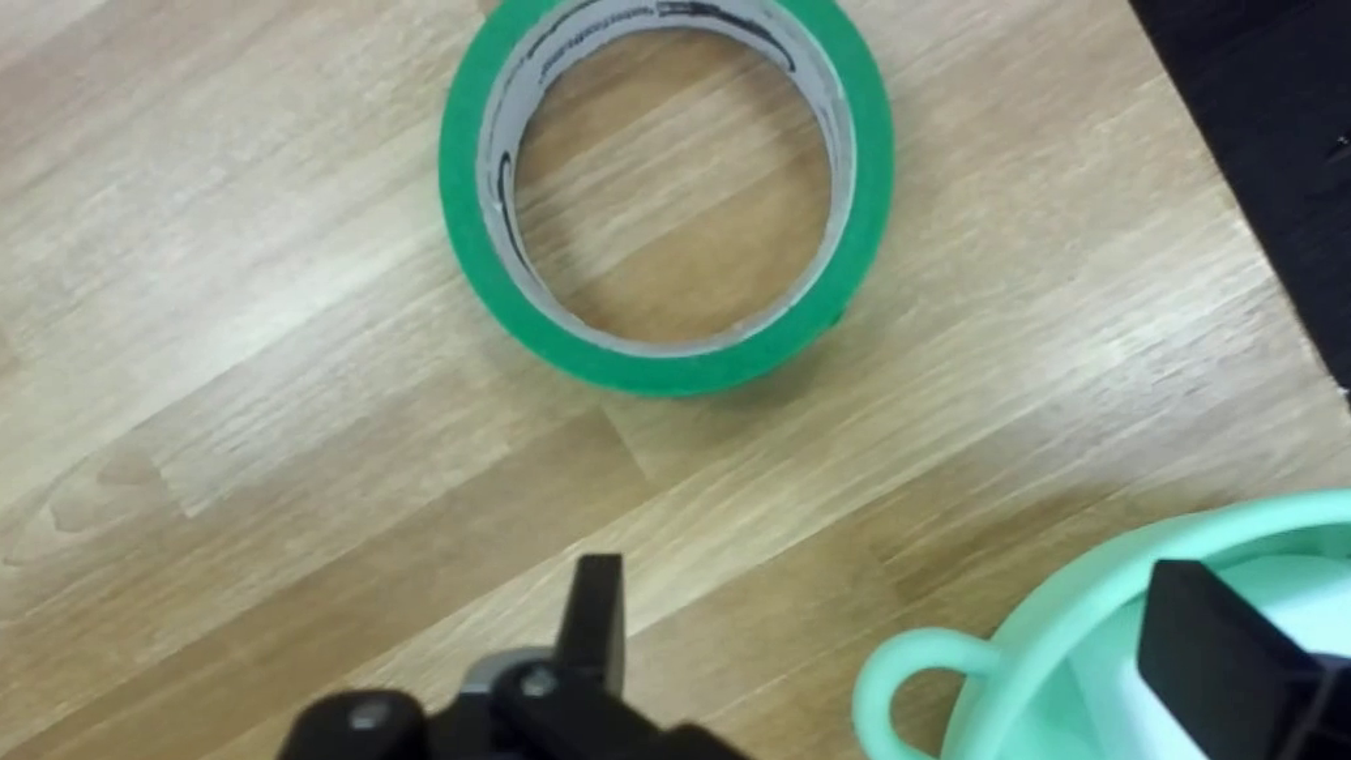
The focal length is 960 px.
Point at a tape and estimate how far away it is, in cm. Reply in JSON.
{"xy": [470, 171], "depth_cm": 21.0}
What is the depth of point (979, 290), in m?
0.232
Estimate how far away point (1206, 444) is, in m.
0.232
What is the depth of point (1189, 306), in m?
0.230
